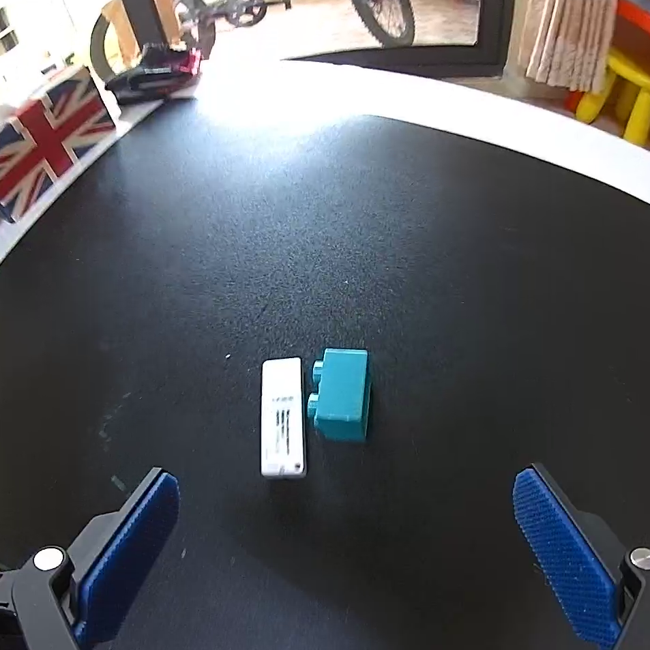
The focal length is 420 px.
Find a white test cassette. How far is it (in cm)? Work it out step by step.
Position in the image: (282, 417)
Edge pixels: (260, 418), (304, 417)
Size in pixels = √((304 - 260)² + (418 - 417)²) = 44 px
True size ≈ 2.1 cm
Distance = focal length × true size / size in pixels = 420 × 2.1 / 44 = 20.0 cm
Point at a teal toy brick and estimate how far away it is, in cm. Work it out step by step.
Position in the image: (342, 404)
Edge pixels: (311, 394), (369, 396)
Size in pixels = √((369 - 311)² + (396 - 394)²) = 58 px
True size ≈ 2.4 cm
Distance = focal length × true size / size in pixels = 420 × 2.4 / 58 = 17.4 cm
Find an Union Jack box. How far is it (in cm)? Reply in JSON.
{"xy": [37, 140], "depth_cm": 30.2}
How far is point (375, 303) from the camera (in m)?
0.229
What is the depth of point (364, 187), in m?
0.276
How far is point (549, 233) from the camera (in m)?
0.244
